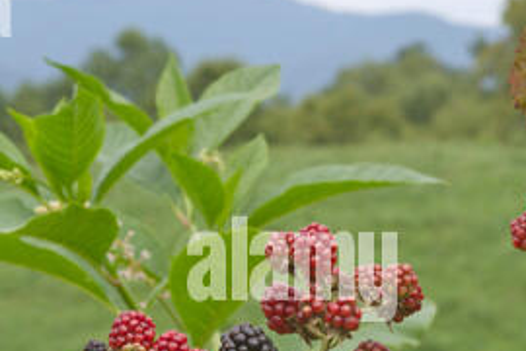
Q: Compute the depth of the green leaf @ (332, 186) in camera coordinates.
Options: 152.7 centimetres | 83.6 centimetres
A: 83.6 centimetres
